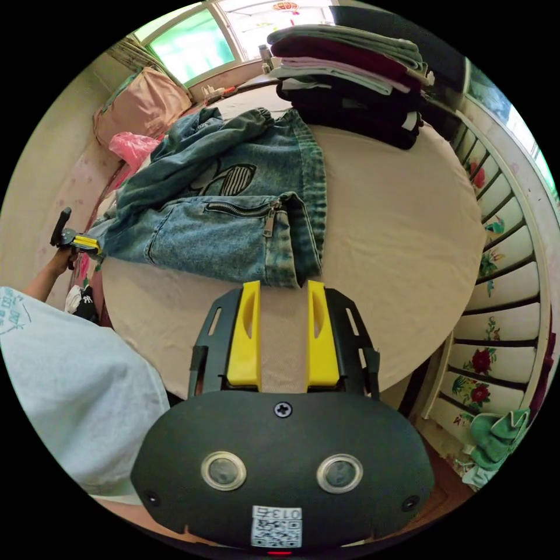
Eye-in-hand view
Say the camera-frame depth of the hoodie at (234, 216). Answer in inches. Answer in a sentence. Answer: The depth of the hoodie at (234, 216) is 9.5 in.
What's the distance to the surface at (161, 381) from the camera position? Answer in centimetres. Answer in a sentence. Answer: The surface at (161, 381) has a depth from the camera of 25.5 cm.
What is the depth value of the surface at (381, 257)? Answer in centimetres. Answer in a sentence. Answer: The surface at (381, 257) is at a depth of 22.1 cm.
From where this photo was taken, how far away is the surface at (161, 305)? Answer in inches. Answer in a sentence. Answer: The estimated depth of the surface at (161, 305) from the camera is 11.3 in.
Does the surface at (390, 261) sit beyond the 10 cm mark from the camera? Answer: yes
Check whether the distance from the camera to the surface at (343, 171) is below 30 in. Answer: yes
